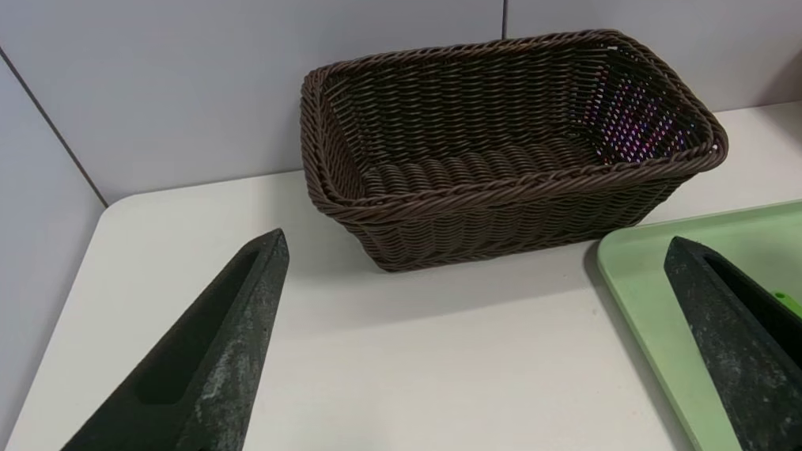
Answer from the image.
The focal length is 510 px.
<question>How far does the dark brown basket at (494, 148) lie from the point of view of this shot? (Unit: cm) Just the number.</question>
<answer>50.9</answer>
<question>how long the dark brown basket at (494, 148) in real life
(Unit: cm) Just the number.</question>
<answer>29.8</answer>
